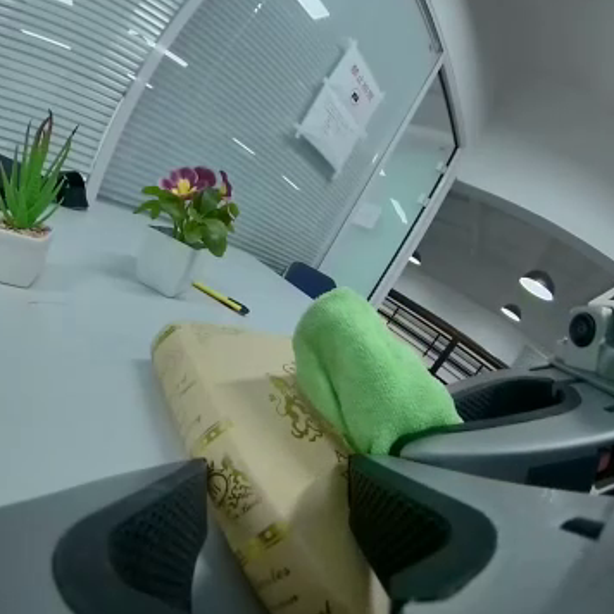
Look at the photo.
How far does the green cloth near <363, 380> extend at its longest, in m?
0.066

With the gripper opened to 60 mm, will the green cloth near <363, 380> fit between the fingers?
yes

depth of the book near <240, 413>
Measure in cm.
11.5

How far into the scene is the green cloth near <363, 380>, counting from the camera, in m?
0.098

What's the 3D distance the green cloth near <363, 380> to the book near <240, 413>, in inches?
2.2

